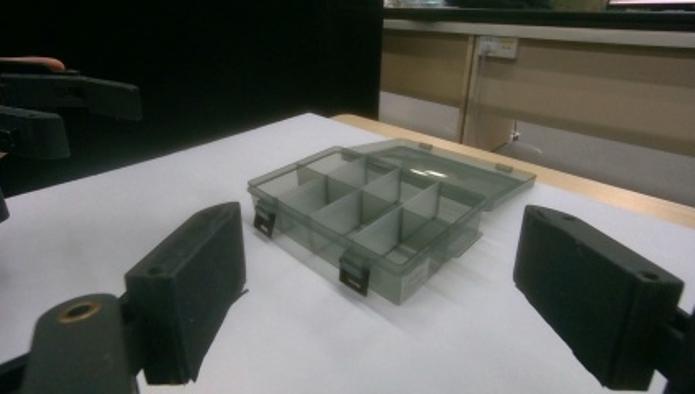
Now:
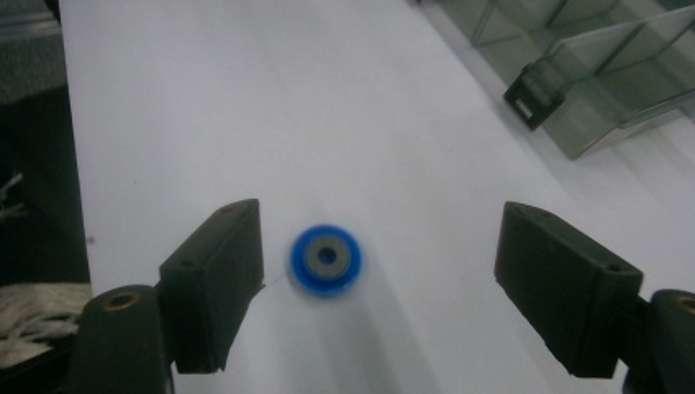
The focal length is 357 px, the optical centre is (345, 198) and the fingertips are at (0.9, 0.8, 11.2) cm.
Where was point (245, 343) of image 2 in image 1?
out of view
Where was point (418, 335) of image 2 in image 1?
out of view
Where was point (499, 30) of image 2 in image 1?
[321, 241]
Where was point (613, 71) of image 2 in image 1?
[411, 235]
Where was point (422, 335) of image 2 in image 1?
out of view
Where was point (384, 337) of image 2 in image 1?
out of view
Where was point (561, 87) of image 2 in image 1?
[363, 264]
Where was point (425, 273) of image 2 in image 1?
out of view
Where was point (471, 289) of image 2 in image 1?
out of view
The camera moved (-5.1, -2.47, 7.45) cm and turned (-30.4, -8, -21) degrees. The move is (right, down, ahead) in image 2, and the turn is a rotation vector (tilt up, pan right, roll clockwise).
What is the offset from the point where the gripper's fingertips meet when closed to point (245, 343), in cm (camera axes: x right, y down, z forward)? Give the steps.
In image 1: out of view, so can't triangulate
Depth ≈ 13.3 cm
Right of the camera = (x − centre x) × depth ÷ focal length = (245 − 345) × 13.3 ÷ 357 = -3.7 cm
Down from the camera = (y − centre y) × depth ÷ focal length = (343 − 198) × 13.3 ÷ 357 = 5.4 cm
From the fingertips = (right, down, depth) − fingertips = (-3.7, 5.4, 13.3) − (0.9, 0.8, 11.2) = (-4.6, 4.6, 2.1) cm
If I closed now, would that point be between the fingertips? no
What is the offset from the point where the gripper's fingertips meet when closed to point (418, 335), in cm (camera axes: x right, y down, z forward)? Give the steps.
In image 1: out of view, so can't triangulate
Depth ≈ 14.2 cm
Right of the camera = (x − centre x) × depth ÷ focal length = (418 − 345) × 14.2 ÷ 357 = 2.9 cm
Down from the camera = (y − centre y) × depth ÷ focal length = (335 − 198) × 14.2 ÷ 357 = 5.4 cm
From the fingertips = (right, down, depth) − fingertips = (2.9, 5.4, 14.2) − (0.9, 0.8, 11.2) = (2.0, 4.6, 3.0) cm
If I closed now, would that point be between the fingertips? no
